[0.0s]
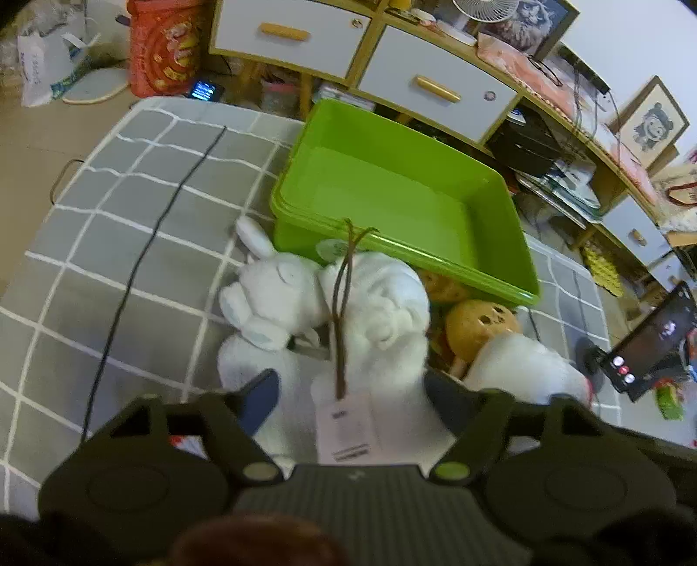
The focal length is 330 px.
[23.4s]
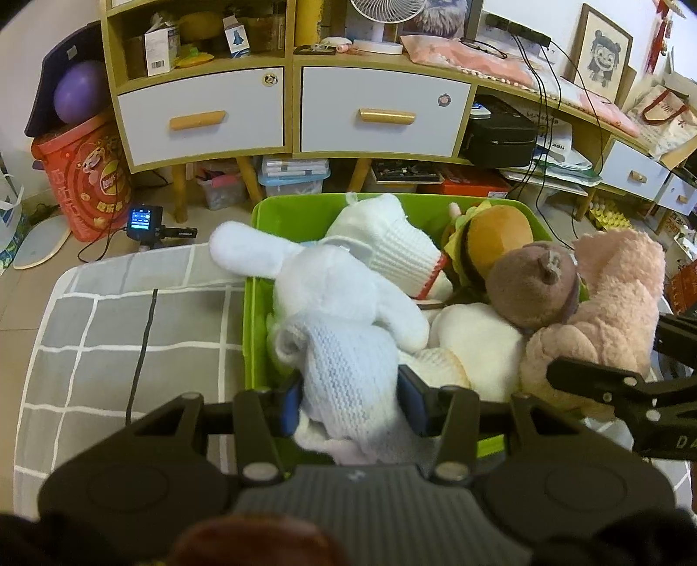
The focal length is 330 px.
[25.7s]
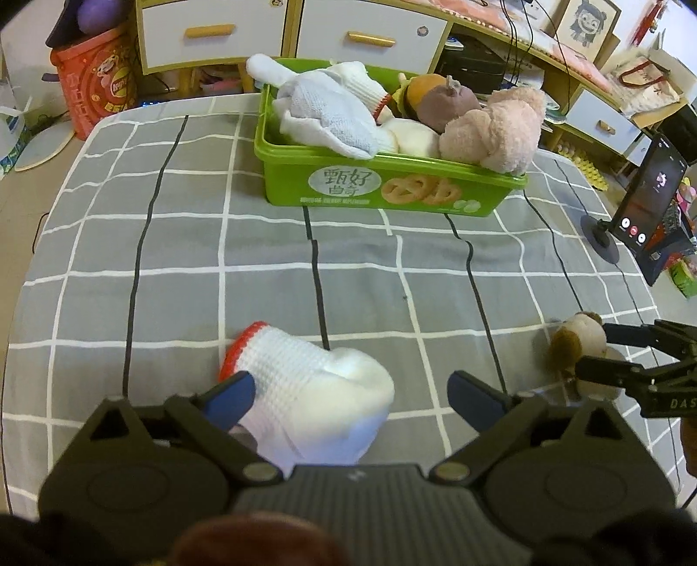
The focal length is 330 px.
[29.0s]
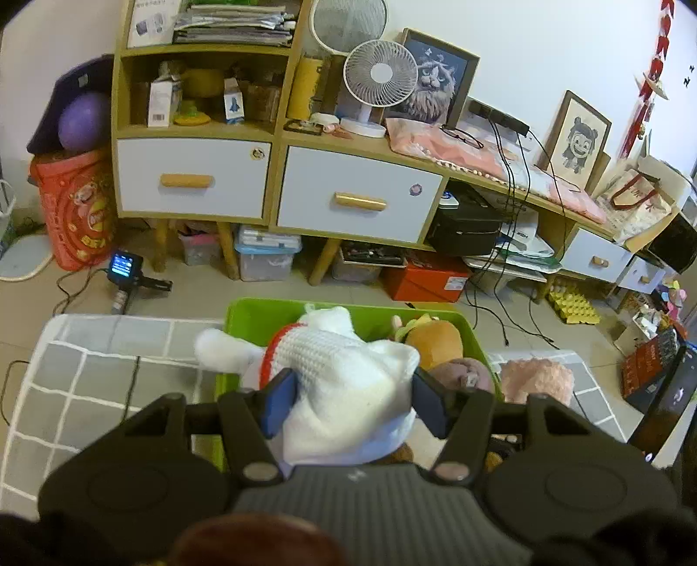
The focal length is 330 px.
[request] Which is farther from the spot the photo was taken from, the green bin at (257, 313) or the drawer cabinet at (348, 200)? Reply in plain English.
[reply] As for the green bin at (257, 313) and the drawer cabinet at (348, 200), the farther away is the drawer cabinet.
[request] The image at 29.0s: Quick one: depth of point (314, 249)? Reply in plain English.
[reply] Judging by eye, point (314, 249) is 90.1 cm from the camera.
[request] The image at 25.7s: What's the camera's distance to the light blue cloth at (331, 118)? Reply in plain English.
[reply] The light blue cloth at (331, 118) has a depth from the camera of 20.2 cm.
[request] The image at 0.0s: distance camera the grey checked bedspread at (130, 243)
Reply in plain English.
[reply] The camera's distance to the grey checked bedspread at (130, 243) comes out to 22.4 cm.
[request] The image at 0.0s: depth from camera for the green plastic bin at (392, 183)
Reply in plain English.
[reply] The green plastic bin at (392, 183) appears at a camera distance of 38.8 cm.
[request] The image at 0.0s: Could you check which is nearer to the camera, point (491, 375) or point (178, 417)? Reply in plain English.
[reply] In the depth comparison of point (491, 375) and point (178, 417), the closer one is point (178, 417).
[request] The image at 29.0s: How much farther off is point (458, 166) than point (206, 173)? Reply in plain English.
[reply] The range offset of point (458, 166) beyond point (206, 173) is 11.8 cm.
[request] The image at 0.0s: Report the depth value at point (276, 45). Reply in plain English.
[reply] Judging by eye, point (276, 45) is 60.1 cm from the camera.
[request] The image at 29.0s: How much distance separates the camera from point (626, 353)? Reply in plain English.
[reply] The camera's distance to point (626, 353) comes out to 106.1 cm.
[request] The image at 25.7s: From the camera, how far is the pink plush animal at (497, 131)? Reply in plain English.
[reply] The pink plush animal at (497, 131) sits 22.3 cm from the camera.
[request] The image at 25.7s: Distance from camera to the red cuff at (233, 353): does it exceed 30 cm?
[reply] nope
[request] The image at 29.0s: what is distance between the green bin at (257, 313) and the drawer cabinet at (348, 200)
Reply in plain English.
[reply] A string stretched from the green bin at (257, 313) to the drawer cabinet at (348, 200) would measure 48.2 cm.
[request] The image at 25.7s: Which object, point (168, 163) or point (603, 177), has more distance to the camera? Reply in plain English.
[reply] Of point (168, 163) and point (603, 177), the one with the larger depth is point (603, 177).
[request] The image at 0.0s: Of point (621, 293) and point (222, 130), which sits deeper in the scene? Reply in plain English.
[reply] Of point (621, 293) and point (222, 130), the more remote from the camera is point (621, 293).
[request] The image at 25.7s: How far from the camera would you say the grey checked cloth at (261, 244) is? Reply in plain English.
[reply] The z-distance from the camera to the grey checked cloth at (261, 244) is 24.5 cm.
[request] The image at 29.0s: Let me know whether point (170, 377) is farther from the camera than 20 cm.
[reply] yep
